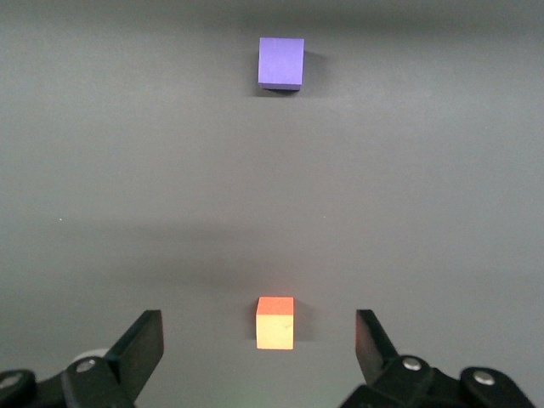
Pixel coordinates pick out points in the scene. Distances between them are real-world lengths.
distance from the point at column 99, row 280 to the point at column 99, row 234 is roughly 89 mm
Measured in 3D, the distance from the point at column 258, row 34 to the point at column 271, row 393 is 628 mm.
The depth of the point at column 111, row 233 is 573 mm.
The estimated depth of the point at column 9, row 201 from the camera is 572 mm.
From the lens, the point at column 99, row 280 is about 592 mm away.
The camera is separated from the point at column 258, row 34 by 496 mm.
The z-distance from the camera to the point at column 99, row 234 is 574 mm.
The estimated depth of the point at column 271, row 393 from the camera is 619 mm.
